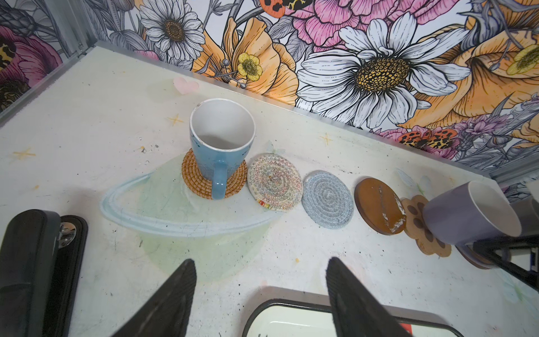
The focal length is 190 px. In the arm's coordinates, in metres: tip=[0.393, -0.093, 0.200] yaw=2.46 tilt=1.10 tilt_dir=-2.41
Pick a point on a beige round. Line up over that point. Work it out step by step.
Beige round: pixel (274, 182)
Where the gripper would land: (219, 293)
Gap right in the picture ≈ 0.077 m
Gap up in the picture ≈ 0.155 m
Picture right, in the arm's axes = (cos(yaw), sin(yaw)) = (cos(2.46), sin(2.46)) = (-0.777, 0.630)
Picture up, in the arm's axes = (-sin(yaw), cos(yaw)) = (-0.630, -0.777)
Move = gap right * picture right + gap up * picture up = 0.077 * (-0.777, 0.630) + 0.155 * (-0.630, -0.777) = (-0.157, -0.072) m
Goal = tip + move = (0.393, -0.093) + (-0.157, -0.072) = (0.236, -0.165) m
Distance to move = sqrt((-0.157)^2 + (-0.072)^2) = 0.173 m
Lined up before the move (within 0.02 m)? 0.173 >= 0.02, so no
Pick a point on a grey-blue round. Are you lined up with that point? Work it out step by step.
Grey-blue round: pixel (328, 203)
Where the gripper would land: (219, 293)
Gap right in the picture ≈ 0.181 m
Gap up in the picture ≈ 0.130 m
Picture right, in the arm's axes = (cos(yaw), sin(yaw)) = (cos(2.46), sin(2.46)) = (-0.777, 0.630)
Picture up, in the arm's axes = (-sin(yaw), cos(yaw)) = (-0.630, -0.777)
Move = gap right * picture right + gap up * picture up = 0.181 * (-0.777, 0.630) + 0.130 * (-0.630, -0.777) = (-0.223, 0.013) m
Goal = tip + move = (0.393, -0.093) + (-0.223, 0.013) = (0.170, -0.080) m
Distance to move = sqrt((-0.223)^2 + 0.013^2) = 0.223 m
Lined up (within 0.02 m)? 0.223 >= 0.02, so no
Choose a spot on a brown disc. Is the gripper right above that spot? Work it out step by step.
Brown disc: pixel (379, 205)
Where the gripper would land: (219, 293)
Gap right in the picture ≈ 0.296 m
Gap up in the picture ≈ 0.136 m
Picture right, in the arm's axes = (cos(yaw), sin(yaw)) = (cos(2.46), sin(2.46)) = (-0.777, 0.630)
Picture up, in the arm's axes = (-sin(yaw), cos(yaw)) = (-0.630, -0.777)
Move = gap right * picture right + gap up * picture up = 0.296 * (-0.777, 0.630) + 0.136 * (-0.630, -0.777) = (-0.316, 0.081) m
Goal = tip + move = (0.393, -0.093) + (-0.316, 0.081) = (0.077, -0.012) m
Distance to move = sqrt((-0.316)^2 + 0.081^2) = 0.326 m
Lined up (within 0.02 m)? 0.326 >= 0.02, so no
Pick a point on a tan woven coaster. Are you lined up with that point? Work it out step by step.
Tan woven coaster: pixel (198, 180)
Where the gripper would land: (219, 293)
Gap right in the picture ≈ -0.052 m
Gap up in the picture ≈ 0.140 m
Picture right, in the arm's axes = (cos(yaw), sin(yaw)) = (cos(2.46), sin(2.46)) = (-0.777, 0.630)
Picture up, in the arm's axes = (-sin(yaw), cos(yaw)) = (-0.630, -0.777)
Move = gap right * picture right + gap up * picture up = -0.052 * (-0.777, 0.630) + 0.140 * (-0.630, -0.777) = (-0.048, -0.142) m
Goal = tip + move = (0.393, -0.093) + (-0.048, -0.142) = (0.345, -0.235) m
Distance to move = sqrt((-0.048)^2 + (-0.142)^2) = 0.150 m
Lined up (within 0.02 m)? 0.150 >= 0.02, so no
